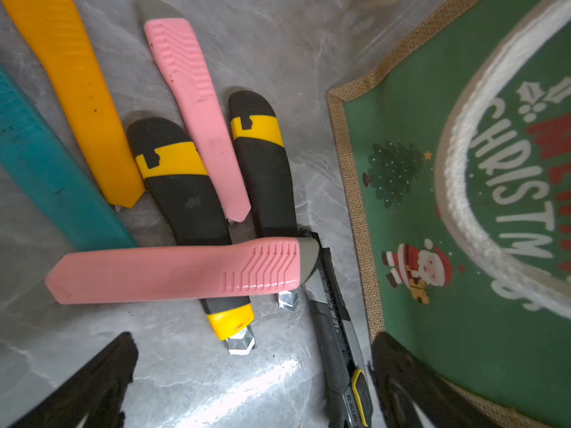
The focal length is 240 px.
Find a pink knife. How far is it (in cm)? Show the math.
Pixel: (174, 45)
Endpoints: (181, 113), (217, 100)
Size in pixels = sqrt((217 - 181)**2 + (113 - 100)**2) = 38 px
Actual size ~ 2.8 cm
Depth = focal length * actual size / size in pixels = 240 * 2.8 / 38 = 17.7 cm
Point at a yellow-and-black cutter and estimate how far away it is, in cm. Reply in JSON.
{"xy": [179, 184], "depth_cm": 15.4}
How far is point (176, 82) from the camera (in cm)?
16.8
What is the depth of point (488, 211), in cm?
15.0
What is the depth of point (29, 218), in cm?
13.3
